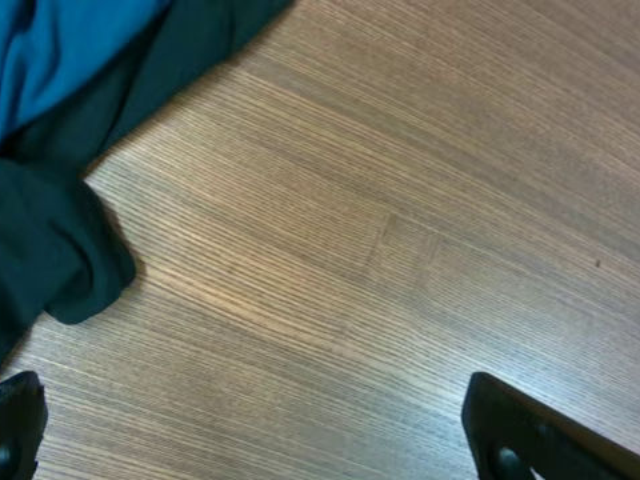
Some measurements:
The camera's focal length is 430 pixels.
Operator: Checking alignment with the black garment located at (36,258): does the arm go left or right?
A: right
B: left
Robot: B: left
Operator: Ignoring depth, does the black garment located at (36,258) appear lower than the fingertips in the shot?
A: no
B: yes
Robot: A: no
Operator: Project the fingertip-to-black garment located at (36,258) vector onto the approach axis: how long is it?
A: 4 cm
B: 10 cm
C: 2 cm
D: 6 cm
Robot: B: 10 cm
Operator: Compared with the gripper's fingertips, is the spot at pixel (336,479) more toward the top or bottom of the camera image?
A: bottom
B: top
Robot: A: bottom
